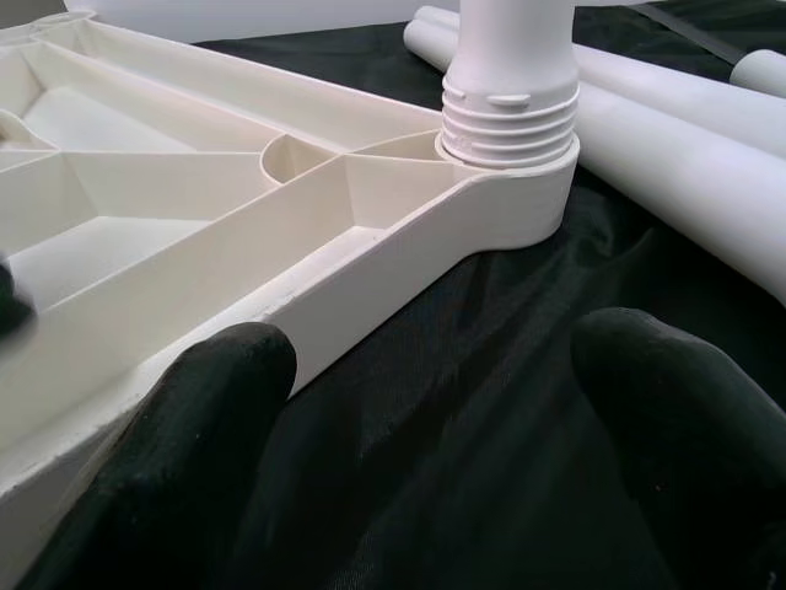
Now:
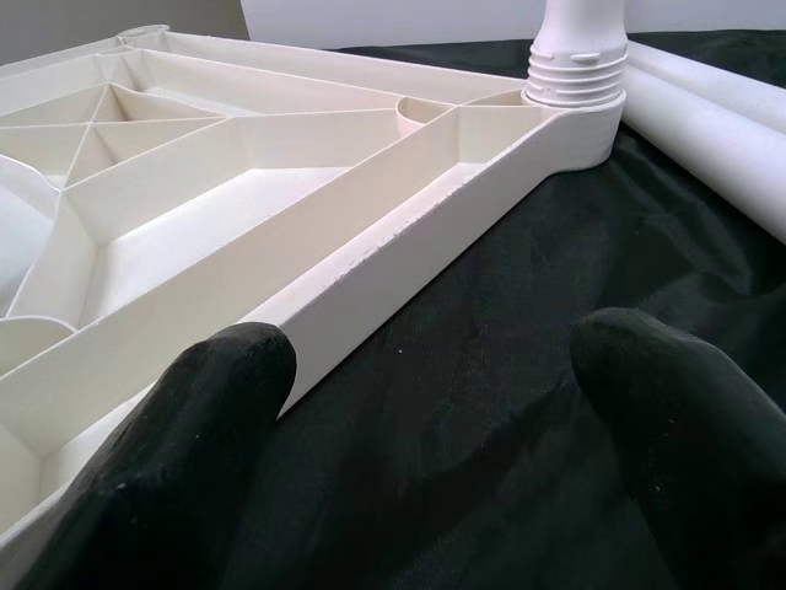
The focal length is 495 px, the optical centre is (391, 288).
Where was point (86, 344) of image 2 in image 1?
out of view
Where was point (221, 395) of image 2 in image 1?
on the gripper
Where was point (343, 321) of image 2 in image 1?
hidden
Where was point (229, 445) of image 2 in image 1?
on the gripper
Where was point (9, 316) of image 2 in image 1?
out of view
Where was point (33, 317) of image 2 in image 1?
out of view
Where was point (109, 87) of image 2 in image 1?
out of view
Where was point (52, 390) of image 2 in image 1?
out of view
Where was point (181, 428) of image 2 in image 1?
on the gripper
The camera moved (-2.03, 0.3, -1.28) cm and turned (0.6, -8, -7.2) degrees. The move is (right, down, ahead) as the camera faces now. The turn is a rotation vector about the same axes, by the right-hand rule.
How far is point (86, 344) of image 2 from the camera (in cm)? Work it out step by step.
Same point in image 1: out of view, so can't triangulate
Estimated depth ≈ 14.2 cm
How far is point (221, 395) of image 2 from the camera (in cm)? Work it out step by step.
Same point in image 1: it moves with the camera, so can't triangulate
Estimated depth ≈ 7.0 cm
